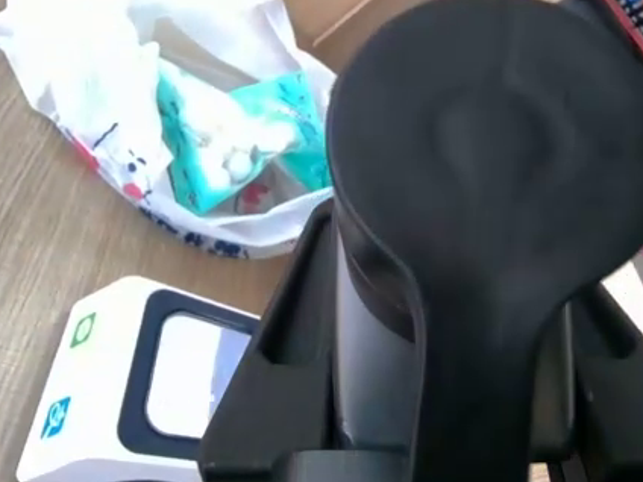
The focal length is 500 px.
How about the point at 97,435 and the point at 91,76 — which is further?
the point at 91,76

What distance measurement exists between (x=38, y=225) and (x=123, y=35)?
0.136 meters

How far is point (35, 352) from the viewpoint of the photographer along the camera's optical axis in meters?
0.284

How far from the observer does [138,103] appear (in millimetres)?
326

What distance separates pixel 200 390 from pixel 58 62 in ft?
0.768

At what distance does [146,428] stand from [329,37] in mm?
650

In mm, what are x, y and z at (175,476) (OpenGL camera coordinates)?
(-68, -111, -243)

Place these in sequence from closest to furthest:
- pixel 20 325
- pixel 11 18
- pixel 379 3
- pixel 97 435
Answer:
pixel 97 435, pixel 20 325, pixel 11 18, pixel 379 3

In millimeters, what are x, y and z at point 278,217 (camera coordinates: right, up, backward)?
(-32, 19, -389)

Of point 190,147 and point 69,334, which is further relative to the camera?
point 190,147

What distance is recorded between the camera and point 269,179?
0.438 metres

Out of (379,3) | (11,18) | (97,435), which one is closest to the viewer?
(97,435)

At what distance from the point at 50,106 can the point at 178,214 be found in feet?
0.363

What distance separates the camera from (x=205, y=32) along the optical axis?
47.6 centimetres

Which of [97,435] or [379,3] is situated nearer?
[97,435]

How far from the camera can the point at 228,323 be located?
298 mm

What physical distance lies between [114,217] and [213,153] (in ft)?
0.278

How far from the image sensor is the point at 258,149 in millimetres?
412

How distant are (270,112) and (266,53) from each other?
11.0cm

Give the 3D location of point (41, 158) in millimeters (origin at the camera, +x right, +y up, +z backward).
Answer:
(-180, 54, -343)

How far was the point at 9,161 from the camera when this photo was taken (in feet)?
1.068

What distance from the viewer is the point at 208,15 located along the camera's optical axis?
473mm

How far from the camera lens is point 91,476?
234 millimetres
